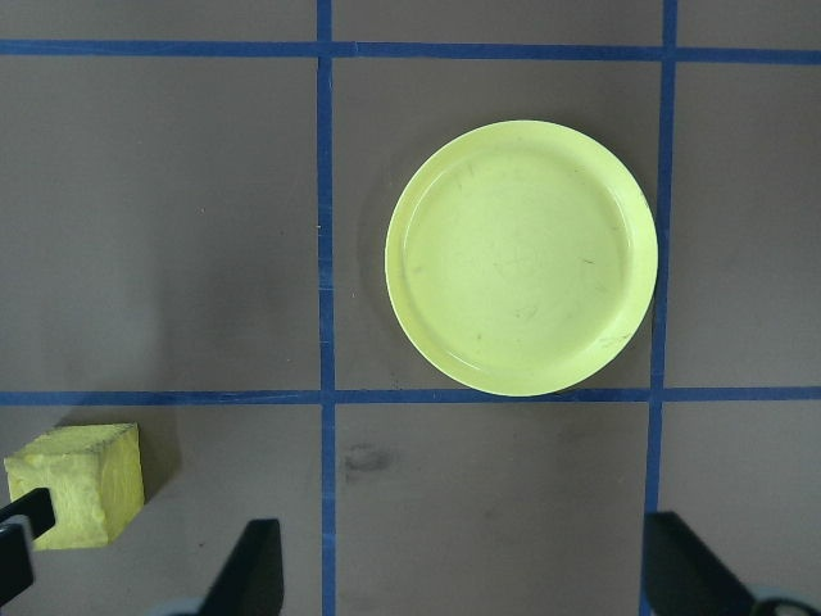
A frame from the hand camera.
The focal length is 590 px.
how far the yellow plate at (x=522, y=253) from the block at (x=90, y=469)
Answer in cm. Roughly 31.1cm in a straight line.
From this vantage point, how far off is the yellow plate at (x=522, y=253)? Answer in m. Around 0.415m.
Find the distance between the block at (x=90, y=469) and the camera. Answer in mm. Roughly 363mm.
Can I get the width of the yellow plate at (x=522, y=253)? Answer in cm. Maybe 18.6cm.
